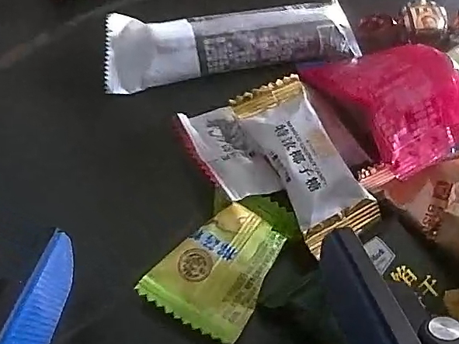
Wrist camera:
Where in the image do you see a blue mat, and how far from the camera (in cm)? I can't find the blue mat in this picture.
Give your best guess for how wide the small green candy packet at <213, 273> is. Round it. Approximately 3 cm.
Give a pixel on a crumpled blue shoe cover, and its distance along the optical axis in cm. This image doesn't seem to have a crumpled blue shoe cover in it.
